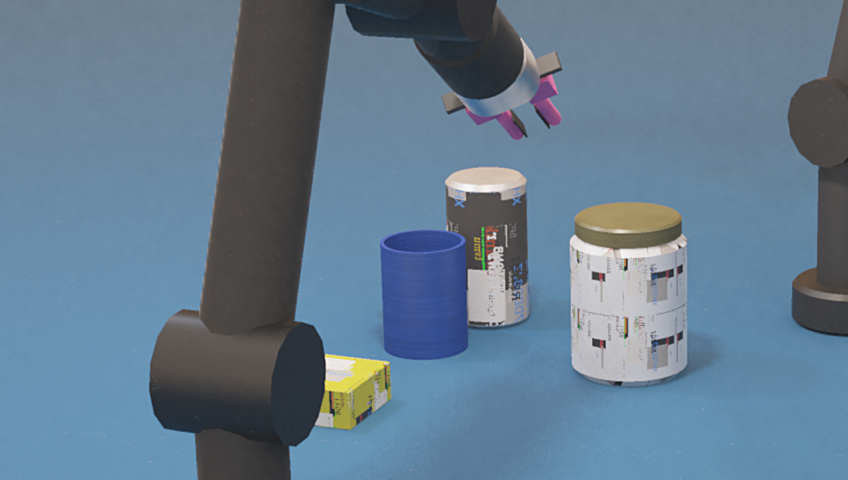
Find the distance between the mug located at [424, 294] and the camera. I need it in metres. The depth of the mug located at [424, 294] is 1.83 metres.
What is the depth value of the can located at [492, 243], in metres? The can located at [492, 243] is at a depth of 1.88 metres.
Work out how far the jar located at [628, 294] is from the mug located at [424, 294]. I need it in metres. The distance of the jar located at [628, 294] from the mug located at [424, 294] is about 0.17 metres.
